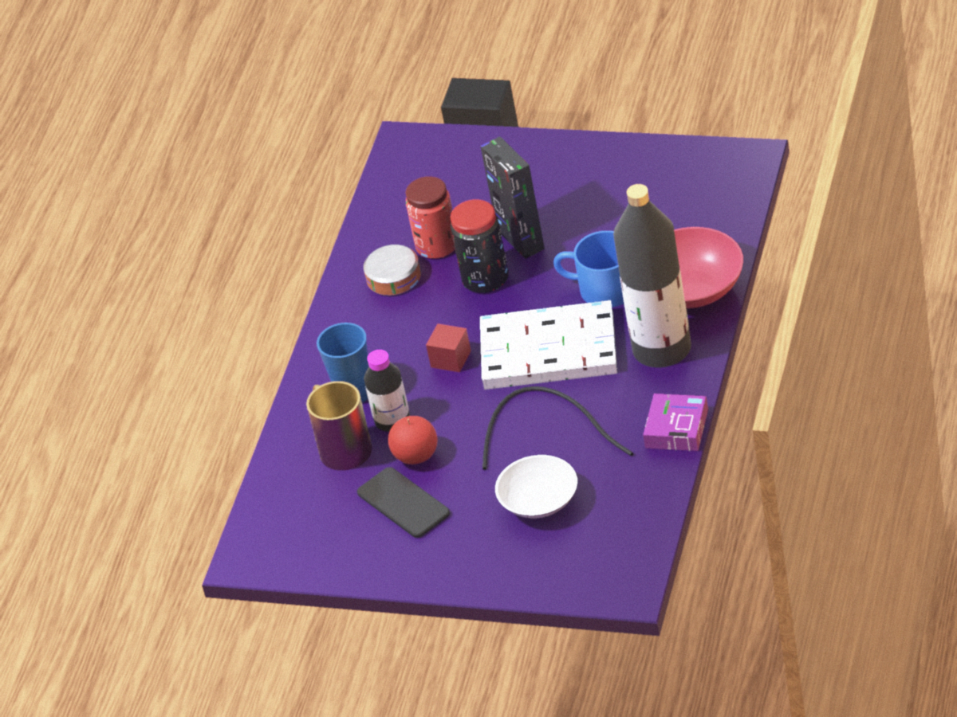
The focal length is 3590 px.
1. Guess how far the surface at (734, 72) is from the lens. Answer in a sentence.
The surface at (734, 72) sits about 7.14 m away.
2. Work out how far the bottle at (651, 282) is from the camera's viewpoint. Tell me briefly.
Approximately 5.20 m.
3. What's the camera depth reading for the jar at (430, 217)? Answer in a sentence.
The camera is 5.49 m from the jar at (430, 217).
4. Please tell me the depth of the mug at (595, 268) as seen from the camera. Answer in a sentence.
It's about 5.48 m away.
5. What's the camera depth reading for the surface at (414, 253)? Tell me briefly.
Roughly 5.53 m.
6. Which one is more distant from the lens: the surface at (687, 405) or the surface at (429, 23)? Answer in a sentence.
The more distant is the surface at (429, 23).
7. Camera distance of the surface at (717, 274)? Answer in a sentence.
The surface at (717, 274) sits about 5.43 m away.
